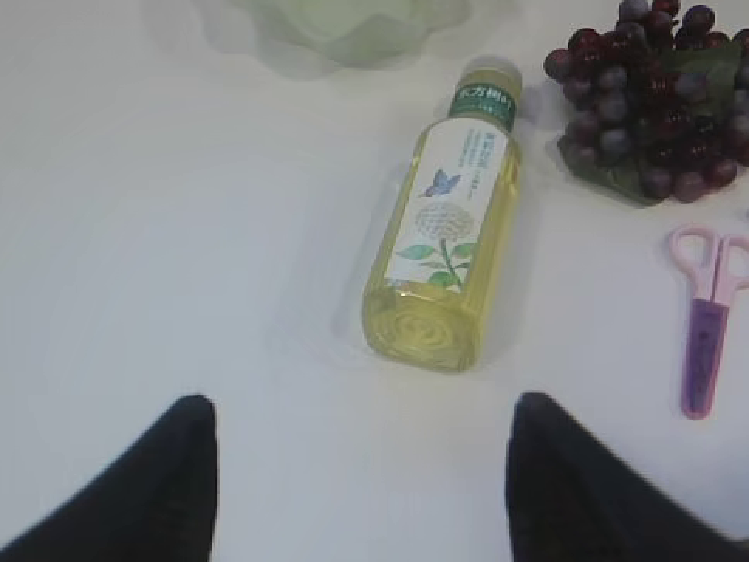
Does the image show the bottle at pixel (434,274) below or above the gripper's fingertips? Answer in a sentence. The bottle at pixel (434,274) appears above the gripper's fingertips in the image.
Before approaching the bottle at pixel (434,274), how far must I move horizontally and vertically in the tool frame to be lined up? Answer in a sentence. The alignment correction needed for the bottle at pixel (434,274) in the end effector's frame is 0.037 m right and 0.069 m down.
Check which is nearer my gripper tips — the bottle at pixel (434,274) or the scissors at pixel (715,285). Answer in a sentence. Between the bottle at pixel (434,274) and the scissors at pixel (715,285), my fingertips are closest to the bottle.
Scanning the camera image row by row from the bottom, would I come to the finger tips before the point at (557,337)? Yes.
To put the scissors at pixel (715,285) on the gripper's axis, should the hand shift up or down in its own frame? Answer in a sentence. In the gripper frame, the vertical direction toward the scissors at pixel (715,285) is down.
